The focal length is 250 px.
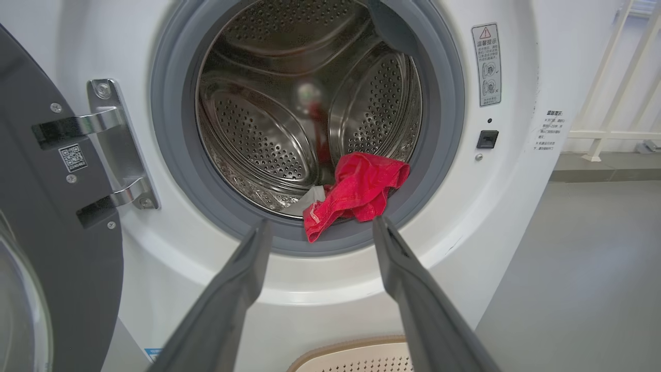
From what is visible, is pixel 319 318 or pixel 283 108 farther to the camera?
pixel 283 108

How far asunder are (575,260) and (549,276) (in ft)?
0.465

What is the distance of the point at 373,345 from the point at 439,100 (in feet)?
1.202

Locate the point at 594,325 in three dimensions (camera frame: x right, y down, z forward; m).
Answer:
(0.609, 0.328, 0.542)

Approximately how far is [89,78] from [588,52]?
1.543 feet

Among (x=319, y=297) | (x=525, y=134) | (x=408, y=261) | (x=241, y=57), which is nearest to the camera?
(x=408, y=261)

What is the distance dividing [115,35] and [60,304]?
0.722ft

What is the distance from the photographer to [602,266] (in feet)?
2.313

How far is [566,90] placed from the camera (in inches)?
9.85

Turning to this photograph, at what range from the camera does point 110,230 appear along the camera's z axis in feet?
0.748

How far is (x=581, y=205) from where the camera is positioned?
3.324 feet

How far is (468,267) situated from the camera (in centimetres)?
35.9

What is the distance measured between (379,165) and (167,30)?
284 millimetres

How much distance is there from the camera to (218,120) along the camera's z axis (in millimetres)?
508

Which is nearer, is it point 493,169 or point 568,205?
point 493,169

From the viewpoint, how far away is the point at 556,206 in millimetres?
1004

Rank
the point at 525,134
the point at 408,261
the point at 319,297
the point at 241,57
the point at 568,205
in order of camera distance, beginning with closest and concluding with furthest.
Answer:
the point at 408,261 → the point at 525,134 → the point at 319,297 → the point at 241,57 → the point at 568,205

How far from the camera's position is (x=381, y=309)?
38.1 cm

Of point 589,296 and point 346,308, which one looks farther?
point 589,296

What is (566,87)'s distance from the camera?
249 mm

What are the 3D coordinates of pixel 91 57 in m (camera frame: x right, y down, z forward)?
(-0.203, -0.107, 0.206)

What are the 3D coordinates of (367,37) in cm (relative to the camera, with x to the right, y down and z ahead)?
(7.3, -27.1, 47.0)

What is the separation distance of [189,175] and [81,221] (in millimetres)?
95
